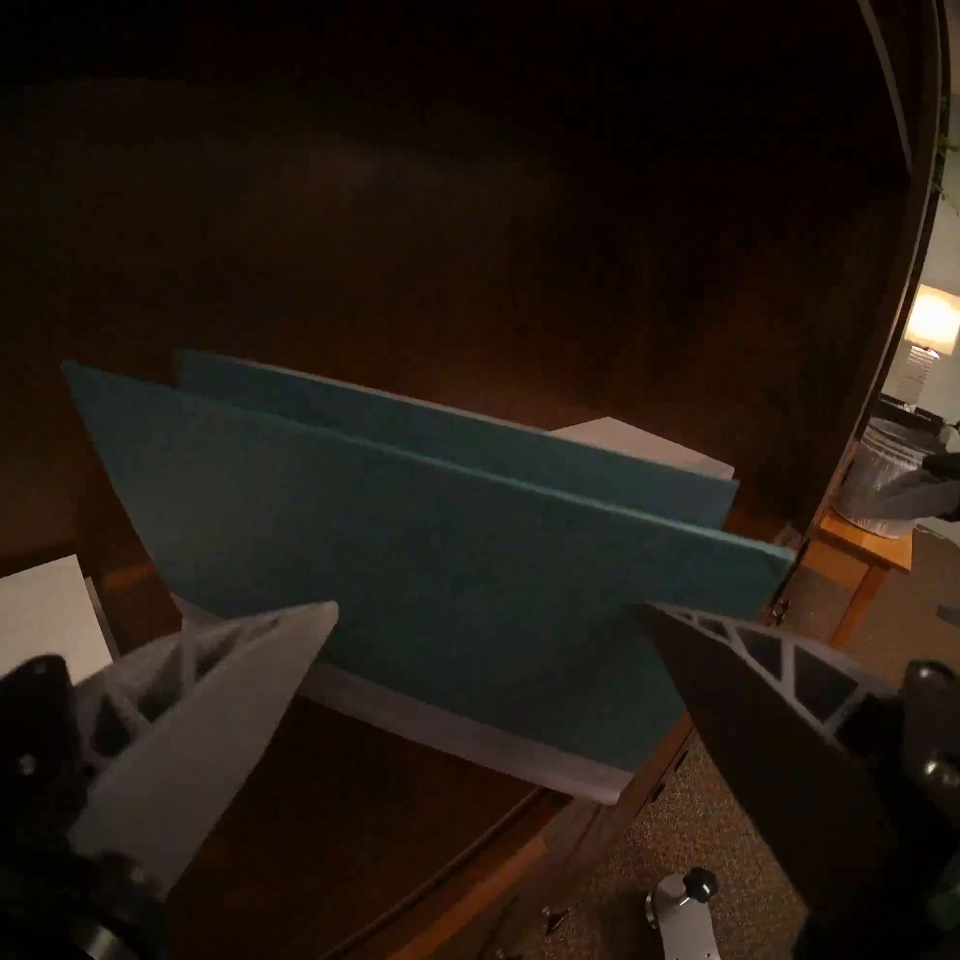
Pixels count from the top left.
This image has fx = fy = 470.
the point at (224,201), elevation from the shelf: 0.240 metres.
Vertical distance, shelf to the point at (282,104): 0.303 metres.
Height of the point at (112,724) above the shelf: 0.167 metres.
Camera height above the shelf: 0.232 metres.
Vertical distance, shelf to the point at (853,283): 0.267 metres.
